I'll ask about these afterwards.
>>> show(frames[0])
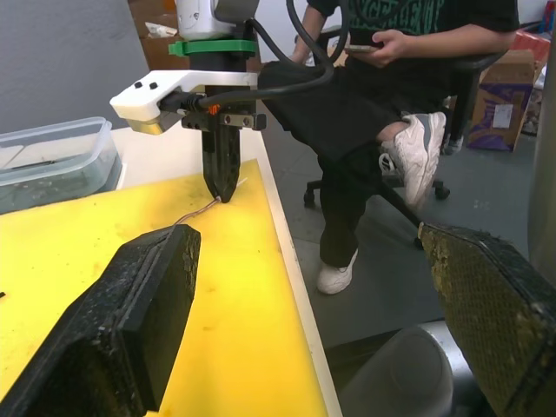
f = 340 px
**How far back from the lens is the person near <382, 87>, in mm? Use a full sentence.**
The z-distance from the camera to the person near <382, 87> is 927 mm.

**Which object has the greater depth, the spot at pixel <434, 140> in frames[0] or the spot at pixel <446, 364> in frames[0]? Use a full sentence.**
Out of the spot at pixel <434, 140> in frames[0] and the spot at pixel <446, 364> in frames[0], the one further from the camera is the spot at pixel <434, 140> in frames[0].

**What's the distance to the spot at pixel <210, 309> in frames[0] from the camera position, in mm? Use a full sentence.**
The spot at pixel <210, 309> in frames[0] lies at roughly 228 mm from the camera.

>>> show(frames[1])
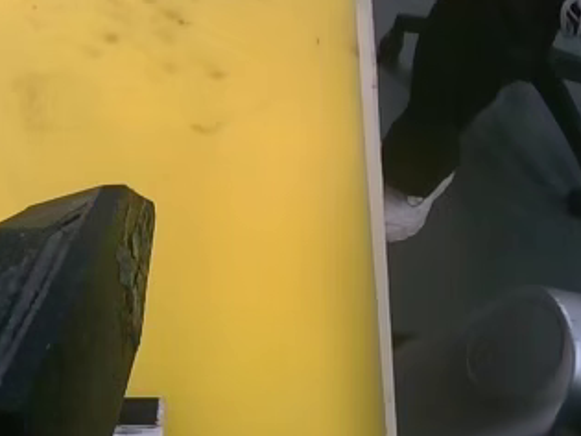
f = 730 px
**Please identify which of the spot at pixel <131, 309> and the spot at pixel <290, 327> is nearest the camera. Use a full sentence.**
Measured from the camera, the closer of the spot at pixel <131, 309> and the spot at pixel <290, 327> is the spot at pixel <131, 309>.

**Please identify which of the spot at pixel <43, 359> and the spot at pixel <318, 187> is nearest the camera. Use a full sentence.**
Between the spot at pixel <43, 359> and the spot at pixel <318, 187>, the one more in the foreground is the spot at pixel <43, 359>.

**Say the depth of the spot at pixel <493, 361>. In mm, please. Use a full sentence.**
The spot at pixel <493, 361> is at a depth of 381 mm.

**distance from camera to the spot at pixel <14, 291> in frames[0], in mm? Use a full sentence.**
The range from the camera to the spot at pixel <14, 291> in frames[0] is 264 mm.

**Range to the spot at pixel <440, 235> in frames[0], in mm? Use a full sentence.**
Measured from the camera, the spot at pixel <440, 235> in frames[0] is 89 mm away.

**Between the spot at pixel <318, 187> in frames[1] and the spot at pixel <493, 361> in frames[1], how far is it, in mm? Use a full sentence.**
Between the spot at pixel <493, 361> in frames[1] and the spot at pixel <318, 187> in frames[1], the distance is 191 mm.

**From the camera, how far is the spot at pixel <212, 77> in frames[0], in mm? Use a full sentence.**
The range from the camera to the spot at pixel <212, 77> in frames[0] is 261 mm.

